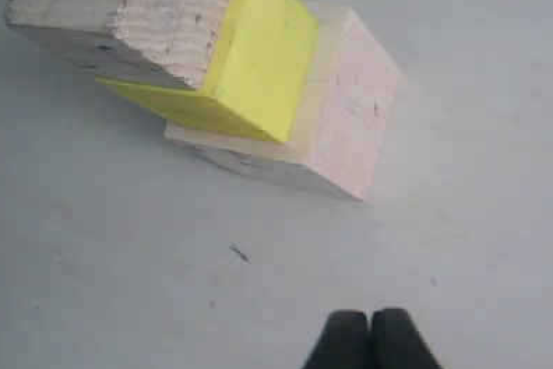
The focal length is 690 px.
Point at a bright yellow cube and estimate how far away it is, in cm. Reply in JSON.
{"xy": [246, 98], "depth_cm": 27.5}
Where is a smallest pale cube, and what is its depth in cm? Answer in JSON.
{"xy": [330, 151], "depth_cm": 32.3}
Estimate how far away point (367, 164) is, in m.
0.367
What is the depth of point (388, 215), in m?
0.368
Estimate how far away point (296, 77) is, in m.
0.308
